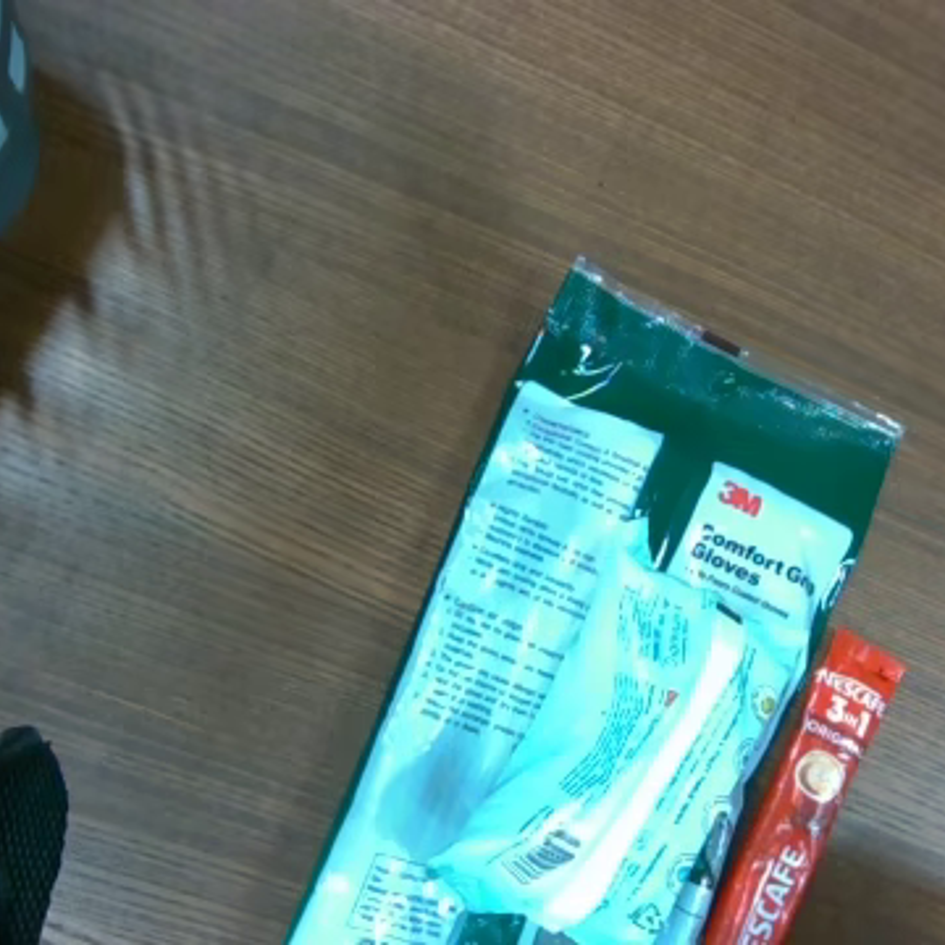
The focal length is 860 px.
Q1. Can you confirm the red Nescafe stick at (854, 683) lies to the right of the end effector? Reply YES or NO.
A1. YES

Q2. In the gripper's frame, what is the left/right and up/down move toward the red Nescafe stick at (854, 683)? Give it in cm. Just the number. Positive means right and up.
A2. 11.0, -12.8

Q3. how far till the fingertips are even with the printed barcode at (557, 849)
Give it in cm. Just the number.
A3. 9.8

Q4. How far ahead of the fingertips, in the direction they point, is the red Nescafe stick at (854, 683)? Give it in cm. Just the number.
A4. 16.8

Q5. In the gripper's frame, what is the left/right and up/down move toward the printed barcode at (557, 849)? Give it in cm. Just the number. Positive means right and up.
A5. 0.4, -12.9

